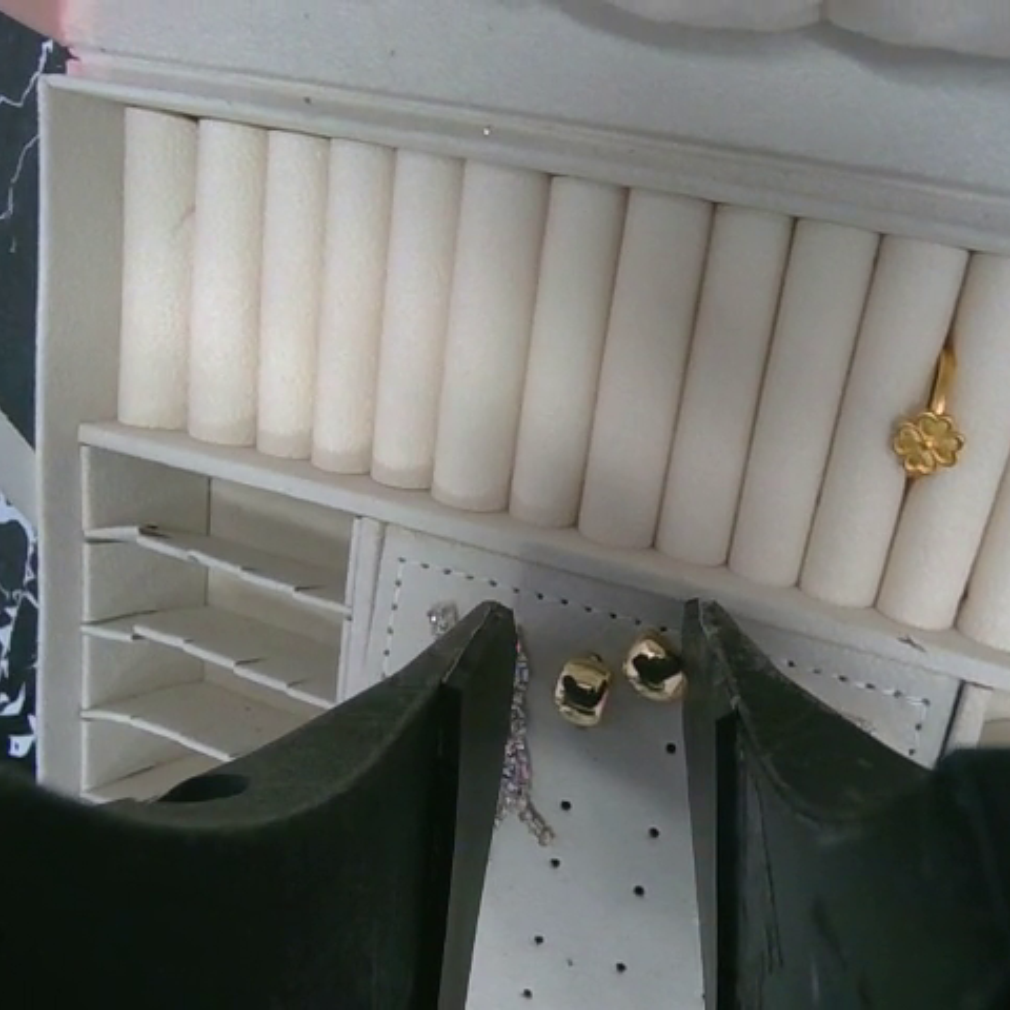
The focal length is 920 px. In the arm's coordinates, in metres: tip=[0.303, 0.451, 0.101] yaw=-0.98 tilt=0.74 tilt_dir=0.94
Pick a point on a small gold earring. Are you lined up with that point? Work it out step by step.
Small gold earring: pixel (583, 682)
Where the gripper would land if it went straight down: (605, 609)
Gap right in the picture ≈ -0.004 m
Gap up in the picture ≈ -0.013 m
Picture right, in the arm's axes = (cos(yaw), sin(yaw)) = (cos(-0.98), sin(-0.98)) = (0.557, -0.830)
Picture up, in the arm's axes = (-sin(yaw), cos(yaw)) = (0.830, 0.557)
Move = gap right · picture right + gap up · picture up = -0.004 · (0.557, -0.830) + (-0.013) · (0.830, 0.557) = (-0.013, -0.004) m
Target = tip + move = (0.303, 0.451) + (-0.013, -0.004) = (0.290, 0.447) m
Length of the move = √((-0.013)² + (-0.004)²) = 0.014 m
Lined up (within 0.02 m)? 0.014 < 0.02, so yes
